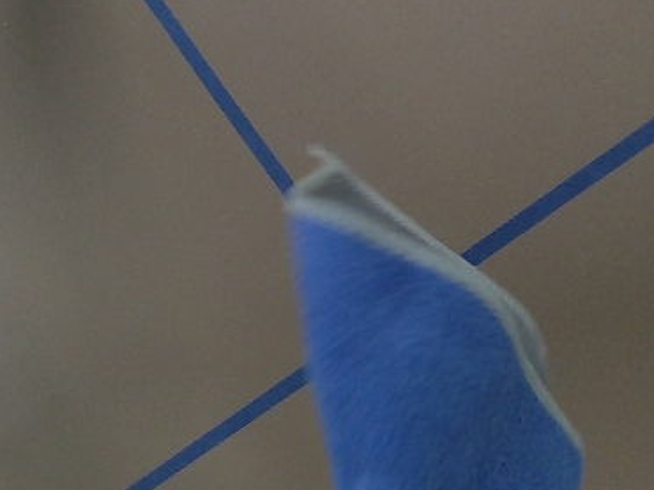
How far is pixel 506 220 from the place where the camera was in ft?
1.483

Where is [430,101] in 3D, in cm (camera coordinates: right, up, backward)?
(5.7, 8.0, -46.0)

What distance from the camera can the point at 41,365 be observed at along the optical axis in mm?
551

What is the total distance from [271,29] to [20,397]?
30.5 centimetres

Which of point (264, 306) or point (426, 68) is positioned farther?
point (264, 306)

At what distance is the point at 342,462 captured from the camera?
211 millimetres

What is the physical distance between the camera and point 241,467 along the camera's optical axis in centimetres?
50.9

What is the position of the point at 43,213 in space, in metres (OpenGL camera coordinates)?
(-0.193, 0.022, -0.543)

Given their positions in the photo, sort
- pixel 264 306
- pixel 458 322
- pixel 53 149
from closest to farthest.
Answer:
pixel 458 322
pixel 264 306
pixel 53 149

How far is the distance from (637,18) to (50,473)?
0.460 metres

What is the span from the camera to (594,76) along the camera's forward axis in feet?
1.425

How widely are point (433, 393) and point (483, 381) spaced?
0.015m

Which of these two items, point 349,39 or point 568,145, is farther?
point 349,39

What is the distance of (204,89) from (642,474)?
0.329m

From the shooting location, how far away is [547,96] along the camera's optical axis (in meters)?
0.442

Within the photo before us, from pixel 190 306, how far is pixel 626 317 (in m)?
0.254

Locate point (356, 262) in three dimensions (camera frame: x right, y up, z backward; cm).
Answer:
(0.8, -0.5, -22.6)

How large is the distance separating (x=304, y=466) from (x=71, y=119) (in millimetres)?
270

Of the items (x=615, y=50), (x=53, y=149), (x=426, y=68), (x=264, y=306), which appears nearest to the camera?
(x=615, y=50)

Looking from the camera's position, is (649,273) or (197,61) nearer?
(649,273)

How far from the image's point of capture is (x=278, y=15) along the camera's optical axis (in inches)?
19.05

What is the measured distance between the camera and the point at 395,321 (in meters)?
0.217

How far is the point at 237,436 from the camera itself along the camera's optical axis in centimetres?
50.9
